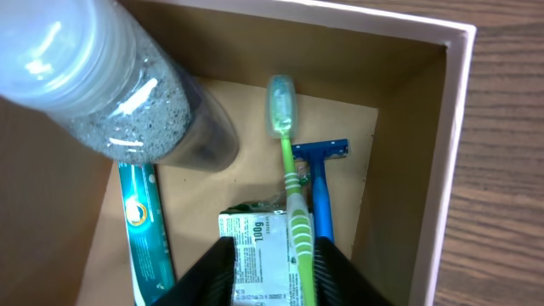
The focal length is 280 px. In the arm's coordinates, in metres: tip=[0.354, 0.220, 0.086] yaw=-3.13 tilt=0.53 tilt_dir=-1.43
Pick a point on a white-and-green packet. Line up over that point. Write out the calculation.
White-and-green packet: at (259, 256)
Where the gripper would land: (278, 223)
Error right in the image ≈ -0.010 m
Error up in the image ≈ -0.019 m
Image right, in the arm's axes = (cos(yaw), sin(yaw)) = (cos(-3.13), sin(-3.13)) = (-1.000, -0.012)
Image up, in the arm's axes = (-sin(yaw), cos(yaw)) = (0.012, -1.000)
Move = error right × image right + error up × image up = -0.010 × (-1.000, -0.012) + (-0.019) × (0.012, -1.000) = (0.010, 0.019) m
Target = tip + move = (0.354, 0.220) + (0.010, 0.019) = (0.364, 0.239) m
Distance to move = √(0.010² + 0.019²) = 0.021 m
Lined up before the move (within 0.02 m)? 0.021 ≥ 0.02, so no
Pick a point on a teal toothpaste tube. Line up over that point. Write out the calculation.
Teal toothpaste tube: at (144, 221)
Where the gripper would land: (278, 223)
Error right in the image ≈ -0.088 m
Error up in the image ≈ -0.003 m
Image right, in the arm's axes = (cos(yaw), sin(yaw)) = (cos(-3.13), sin(-3.13)) = (-1.000, -0.012)
Image up, in the arm's axes = (-sin(yaw), cos(yaw)) = (0.012, -1.000)
Move = error right × image right + error up × image up = -0.088 × (-1.000, -0.012) + (-0.003) × (0.012, -1.000) = (0.088, 0.004) m
Target = tip + move = (0.354, 0.220) + (0.088, 0.004) = (0.442, 0.224) m
Distance to move = √(0.088² + 0.004²) = 0.088 m
Lined up before the move (within 0.02 m)? 0.088 ≥ 0.02, so no
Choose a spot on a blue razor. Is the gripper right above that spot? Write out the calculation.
Blue razor: at (321, 183)
Where the gripper would land: (278, 223)
Error right in the image ≈ 0.026 m
Error up in the image ≈ 0.024 m
Image right, in the arm's axes = (cos(yaw), sin(yaw)) = (cos(-3.13), sin(-3.13)) = (-1.000, -0.012)
Image up, in the arm's axes = (-sin(yaw), cos(yaw)) = (0.012, -1.000)
Move = error right × image right + error up × image up = 0.026 × (-1.000, -0.012) + 0.024 × (0.012, -1.000) = (-0.026, -0.024) m
Target = tip + move = (0.354, 0.220) + (-0.026, -0.024) = (0.328, 0.196) m
Distance to move = √((-0.026)² + (-0.024)²) = 0.035 m
Lined up (within 0.02 m)? 0.035 ≥ 0.02, so no
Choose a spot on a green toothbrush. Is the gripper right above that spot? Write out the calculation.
Green toothbrush: at (289, 170)
Where the gripper would land: (278, 223)
Error right in the image ≈ 0.006 m
Error up in the image ≈ 0.031 m
Image right, in the arm's axes = (cos(yaw), sin(yaw)) = (cos(-3.13), sin(-3.13)) = (-1.000, -0.012)
Image up, in the arm's axes = (-sin(yaw), cos(yaw)) = (0.012, -1.000)
Move = error right × image right + error up × image up = 0.006 × (-1.000, -0.012) + 0.031 × (0.012, -1.000) = (-0.006, -0.031) m
Target = tip + move = (0.354, 0.220) + (-0.006, -0.031) = (0.348, 0.189) m
Distance to move = √((-0.006)² + (-0.031)²) = 0.032 m
Lined up (within 0.02 m)? 0.032 ≥ 0.02, so no
